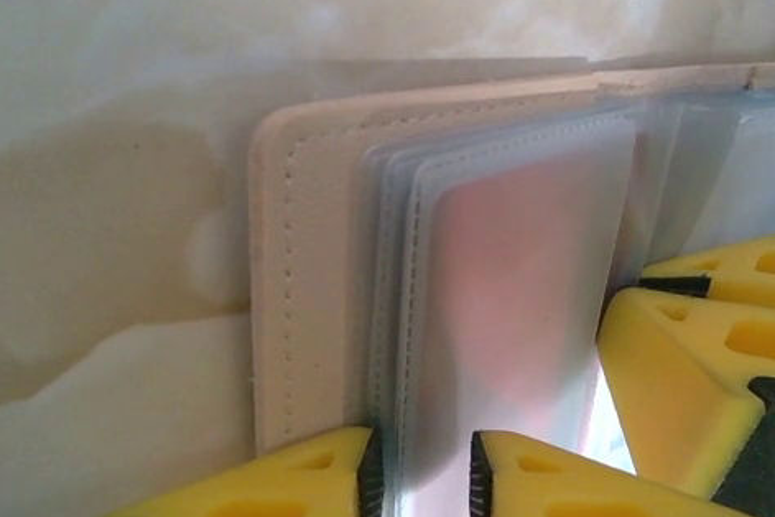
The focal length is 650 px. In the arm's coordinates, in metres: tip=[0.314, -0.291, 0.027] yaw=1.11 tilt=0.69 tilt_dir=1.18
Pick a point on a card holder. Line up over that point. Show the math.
Card holder: at (303, 269)
Where the gripper would land: (417, 450)
Error right in the image: about -0.014 m
Error up in the image: about 0.033 m
Image right, in the arm's axes = (cos(yaw), sin(yaw)) = (cos(1.11), sin(1.11)) = (0.445, 0.896)
Image up, in the arm's axes = (-sin(yaw), cos(yaw)) = (-0.896, 0.445)
Move = error right * image right + error up * image up = -0.014 * (0.445, 0.896) + 0.033 * (-0.896, 0.445) = (-0.036, 0.002) m
New position = tip + move = (0.314, -0.291) + (-0.036, 0.002) = (0.278, -0.289) m
Length of the move = sqrt((-0.036)^2 + 0.002^2) = 0.036 m
Lined up already (within 0.02 m)? 0.036 >= 0.02, so no
